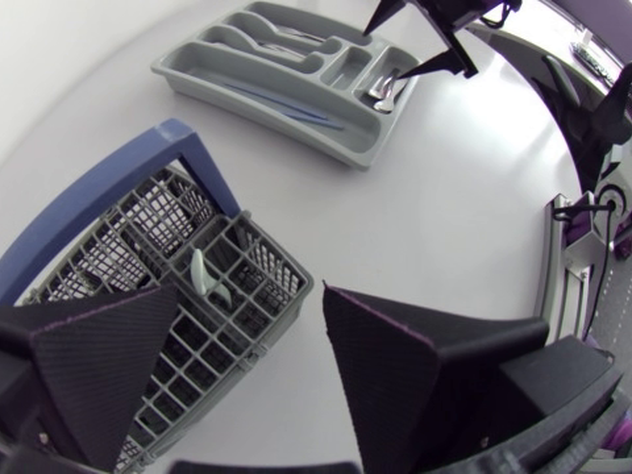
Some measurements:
Find the depth of pixel column 490, row 262.
Options: 32.1 centimetres | 22.1 centimetres

32.1 centimetres

Find the distance between pixel column 219, row 221 and the camera.
Options: 17.8 centimetres | 11.7 centimetres

17.8 centimetres

What's the range from the camera to pixel column 83, row 28?
Options: 35.2 centimetres | 18.5 centimetres

35.2 centimetres

